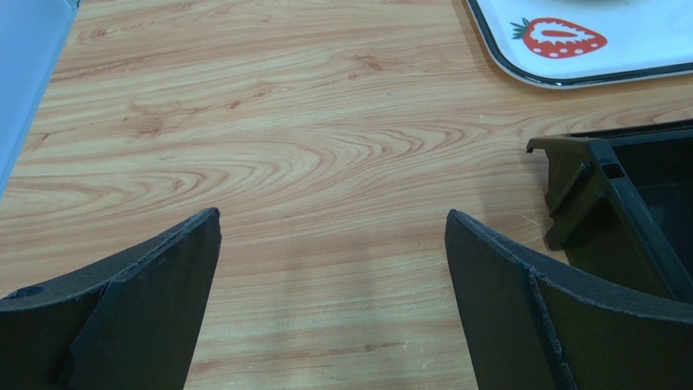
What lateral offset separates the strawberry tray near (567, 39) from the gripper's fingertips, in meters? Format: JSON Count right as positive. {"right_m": 0.180}
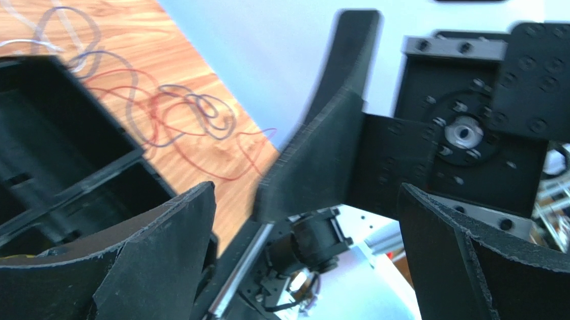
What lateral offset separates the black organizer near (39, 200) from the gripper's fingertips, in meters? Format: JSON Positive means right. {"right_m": -0.222}
